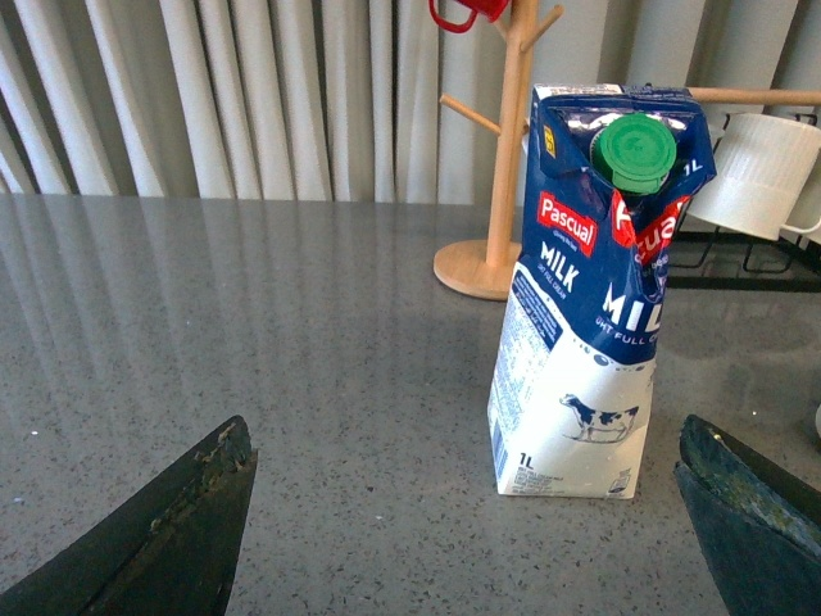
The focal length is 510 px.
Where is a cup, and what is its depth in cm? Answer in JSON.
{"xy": [765, 154], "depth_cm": 43.8}
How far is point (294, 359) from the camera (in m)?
0.388
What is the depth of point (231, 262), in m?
0.545
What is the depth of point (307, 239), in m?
0.608
